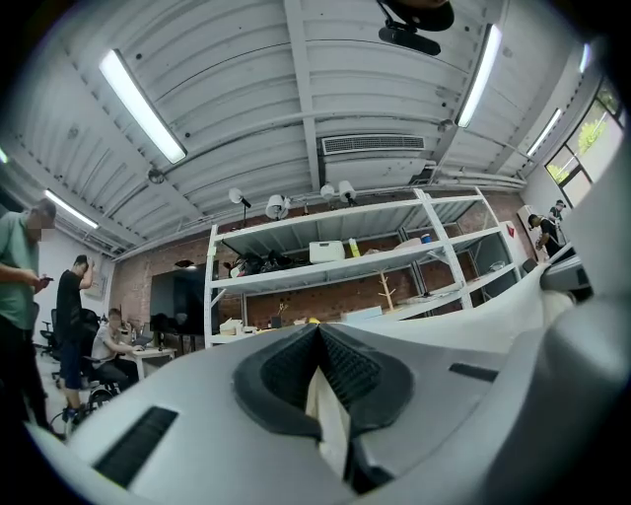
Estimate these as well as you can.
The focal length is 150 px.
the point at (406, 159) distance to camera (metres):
1.47
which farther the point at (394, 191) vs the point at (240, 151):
point at (394, 191)
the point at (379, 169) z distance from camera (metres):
1.59
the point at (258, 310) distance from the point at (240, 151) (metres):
1.82
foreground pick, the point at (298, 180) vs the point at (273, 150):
point at (273, 150)
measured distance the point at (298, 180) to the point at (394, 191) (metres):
1.39
